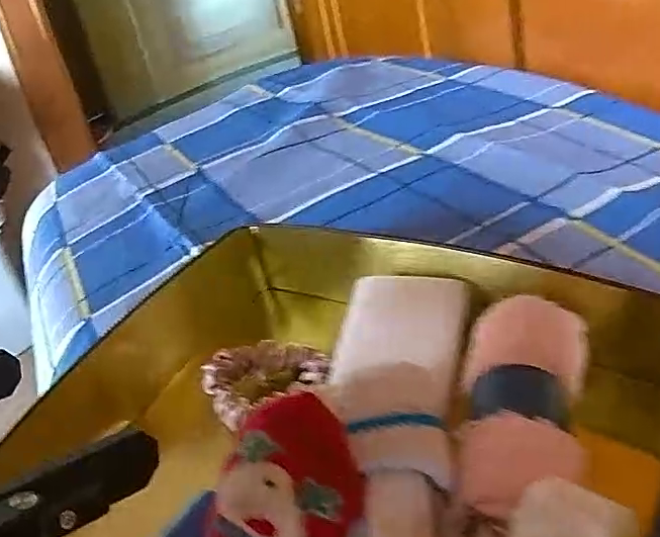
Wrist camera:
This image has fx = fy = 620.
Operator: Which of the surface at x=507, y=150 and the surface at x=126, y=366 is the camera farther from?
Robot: I'd go with the surface at x=507, y=150.
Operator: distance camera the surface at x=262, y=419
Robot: Roughly 206 mm from the viewpoint.
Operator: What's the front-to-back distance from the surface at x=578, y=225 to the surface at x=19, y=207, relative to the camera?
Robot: By about 1284 mm.
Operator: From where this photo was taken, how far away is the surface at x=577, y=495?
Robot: About 182 mm from the camera.
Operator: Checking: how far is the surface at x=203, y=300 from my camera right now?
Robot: Around 374 mm.
